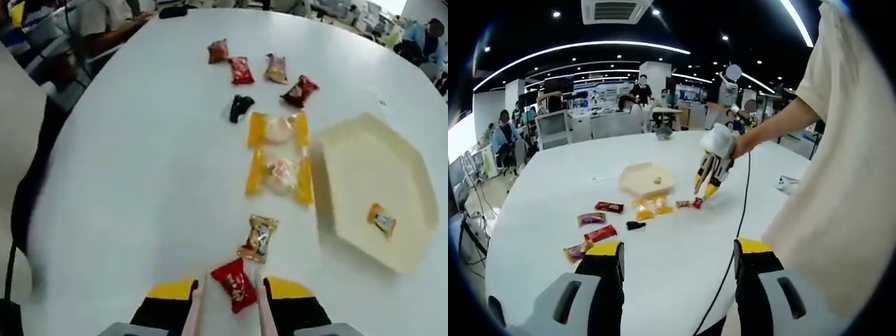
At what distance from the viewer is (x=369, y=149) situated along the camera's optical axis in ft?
0.732

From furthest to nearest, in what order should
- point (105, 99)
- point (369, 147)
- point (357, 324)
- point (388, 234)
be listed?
point (105, 99) > point (369, 147) > point (388, 234) > point (357, 324)

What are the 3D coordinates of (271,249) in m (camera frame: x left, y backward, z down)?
(-0.044, -0.171, 0.075)

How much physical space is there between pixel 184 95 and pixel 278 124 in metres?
0.145

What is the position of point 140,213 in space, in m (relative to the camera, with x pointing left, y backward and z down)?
(0.086, -0.188, 0.045)

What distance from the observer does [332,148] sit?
218 mm

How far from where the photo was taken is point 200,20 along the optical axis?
465 mm

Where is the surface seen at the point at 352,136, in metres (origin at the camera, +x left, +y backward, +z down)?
(-0.174, -0.230, -0.047)

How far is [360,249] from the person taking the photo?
162mm

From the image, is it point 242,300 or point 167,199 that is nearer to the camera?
point 242,300

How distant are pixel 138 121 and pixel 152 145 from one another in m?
0.051

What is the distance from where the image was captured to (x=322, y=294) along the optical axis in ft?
0.475

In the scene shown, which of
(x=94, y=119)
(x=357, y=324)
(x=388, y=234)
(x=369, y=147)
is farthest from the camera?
(x=94, y=119)

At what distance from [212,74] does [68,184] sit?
271 millimetres

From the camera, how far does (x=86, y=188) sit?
203mm

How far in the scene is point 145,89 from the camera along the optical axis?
0.945ft

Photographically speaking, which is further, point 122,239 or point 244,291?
point 122,239

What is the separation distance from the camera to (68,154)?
0.231 m

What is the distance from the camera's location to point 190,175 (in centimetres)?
20.9

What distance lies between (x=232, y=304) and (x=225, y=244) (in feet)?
0.183

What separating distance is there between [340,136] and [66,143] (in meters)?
0.398

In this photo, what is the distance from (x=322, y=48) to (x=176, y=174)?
0.461m

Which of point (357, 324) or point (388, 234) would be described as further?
point (388, 234)
